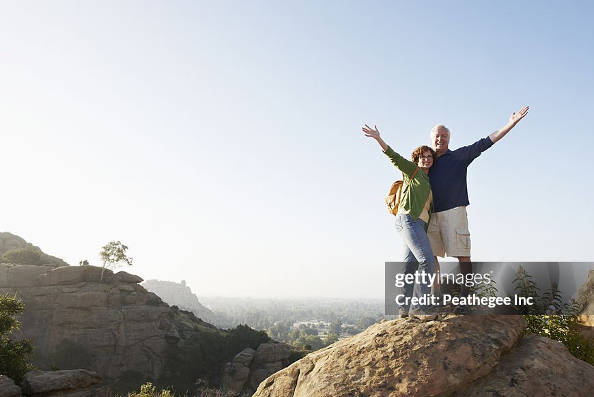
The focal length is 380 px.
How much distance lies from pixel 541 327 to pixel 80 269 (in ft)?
176

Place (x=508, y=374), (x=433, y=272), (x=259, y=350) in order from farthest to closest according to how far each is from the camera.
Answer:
(x=259, y=350)
(x=433, y=272)
(x=508, y=374)

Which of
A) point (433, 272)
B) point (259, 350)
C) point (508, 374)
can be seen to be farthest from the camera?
point (259, 350)

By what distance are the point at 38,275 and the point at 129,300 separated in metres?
11.1

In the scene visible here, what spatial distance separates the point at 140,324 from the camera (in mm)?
45650

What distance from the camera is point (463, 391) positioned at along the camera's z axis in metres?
4.84

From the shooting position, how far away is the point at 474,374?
4.87 meters

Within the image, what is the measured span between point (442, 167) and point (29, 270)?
55.1 metres

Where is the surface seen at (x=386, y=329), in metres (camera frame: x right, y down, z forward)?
(1.39, 2.03, 5.78)

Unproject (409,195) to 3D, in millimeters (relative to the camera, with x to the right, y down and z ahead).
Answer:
(1840, -42, 6102)

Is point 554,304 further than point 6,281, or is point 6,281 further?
point 6,281

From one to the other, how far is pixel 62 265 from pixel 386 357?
211 feet

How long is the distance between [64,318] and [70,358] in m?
5.05

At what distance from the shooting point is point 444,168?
637cm

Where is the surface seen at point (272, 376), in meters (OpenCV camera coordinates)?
(-0.43, 3.27, 6.94)

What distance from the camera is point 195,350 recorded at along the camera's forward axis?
1733 inches

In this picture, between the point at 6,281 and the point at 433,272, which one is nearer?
the point at 433,272

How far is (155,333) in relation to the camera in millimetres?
45524

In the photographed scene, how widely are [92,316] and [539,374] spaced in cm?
4963

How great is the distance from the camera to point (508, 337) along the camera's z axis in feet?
17.8

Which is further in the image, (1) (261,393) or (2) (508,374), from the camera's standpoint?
(1) (261,393)

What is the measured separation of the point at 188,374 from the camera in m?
42.2

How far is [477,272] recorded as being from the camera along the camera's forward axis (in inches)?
239
